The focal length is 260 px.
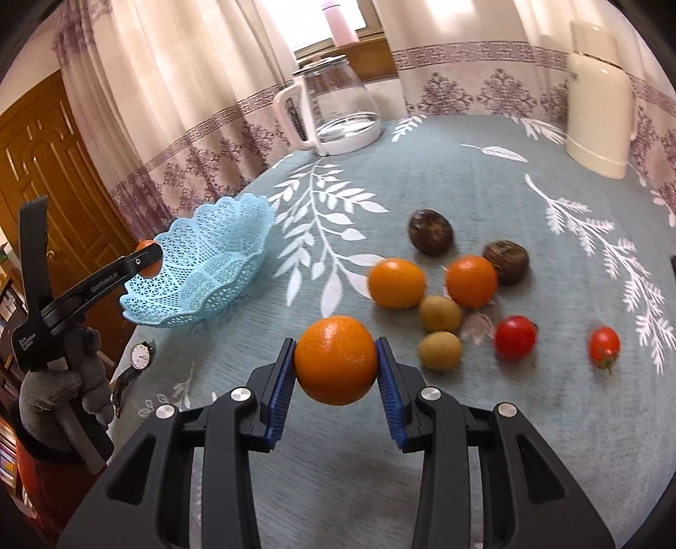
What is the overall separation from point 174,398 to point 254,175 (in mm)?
778

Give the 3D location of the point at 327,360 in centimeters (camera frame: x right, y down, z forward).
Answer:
(-0.3, 3.2, 10.0)

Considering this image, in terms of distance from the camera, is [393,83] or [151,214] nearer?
[393,83]

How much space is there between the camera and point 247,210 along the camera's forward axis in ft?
1.07

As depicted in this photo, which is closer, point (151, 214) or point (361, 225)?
point (361, 225)

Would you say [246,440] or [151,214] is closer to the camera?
[246,440]

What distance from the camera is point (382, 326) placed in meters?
0.19

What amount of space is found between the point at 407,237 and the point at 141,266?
0.25 m

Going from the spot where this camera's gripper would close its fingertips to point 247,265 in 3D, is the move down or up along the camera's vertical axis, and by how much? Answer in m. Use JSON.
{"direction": "up", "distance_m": 0.048}

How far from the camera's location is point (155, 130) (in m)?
0.84

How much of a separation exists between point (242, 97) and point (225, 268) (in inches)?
24.25

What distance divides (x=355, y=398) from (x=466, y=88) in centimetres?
64.9

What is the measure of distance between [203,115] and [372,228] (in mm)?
795

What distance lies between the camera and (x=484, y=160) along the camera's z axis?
0.29 metres

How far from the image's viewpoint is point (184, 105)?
2.031 feet

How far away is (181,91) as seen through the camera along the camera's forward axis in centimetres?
58.1

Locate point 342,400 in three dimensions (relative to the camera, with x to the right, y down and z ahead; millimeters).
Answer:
(3, 51, 101)

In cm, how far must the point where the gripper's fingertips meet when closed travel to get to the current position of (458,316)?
8.7

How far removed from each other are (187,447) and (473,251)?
0.779 ft

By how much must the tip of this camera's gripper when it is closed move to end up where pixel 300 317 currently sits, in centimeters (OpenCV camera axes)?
(-3.2, -0.3, 9.2)

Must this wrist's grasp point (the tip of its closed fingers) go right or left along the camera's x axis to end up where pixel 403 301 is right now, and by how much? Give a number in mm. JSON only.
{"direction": "right", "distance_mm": 47}

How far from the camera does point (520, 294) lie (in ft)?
0.54

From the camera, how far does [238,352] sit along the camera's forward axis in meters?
0.21

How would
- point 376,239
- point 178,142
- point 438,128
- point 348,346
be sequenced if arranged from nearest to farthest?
point 348,346 < point 376,239 < point 438,128 < point 178,142

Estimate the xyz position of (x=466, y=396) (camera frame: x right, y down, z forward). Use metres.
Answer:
(0.081, 0.073, 0.135)

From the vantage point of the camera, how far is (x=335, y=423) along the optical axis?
14.9cm

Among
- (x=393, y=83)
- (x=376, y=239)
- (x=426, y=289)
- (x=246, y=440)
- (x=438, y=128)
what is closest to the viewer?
(x=246, y=440)
